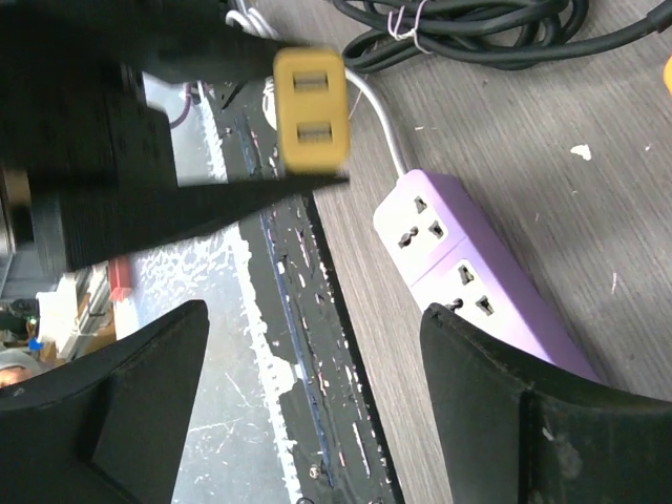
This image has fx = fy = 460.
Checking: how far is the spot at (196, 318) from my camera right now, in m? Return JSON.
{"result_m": 0.14}
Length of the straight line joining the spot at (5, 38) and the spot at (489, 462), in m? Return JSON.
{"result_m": 0.15}
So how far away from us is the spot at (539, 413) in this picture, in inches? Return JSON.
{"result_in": 3}
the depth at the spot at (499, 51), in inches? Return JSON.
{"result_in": 9}
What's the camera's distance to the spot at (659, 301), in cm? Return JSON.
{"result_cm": 20}
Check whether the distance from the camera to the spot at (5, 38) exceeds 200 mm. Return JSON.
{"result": false}
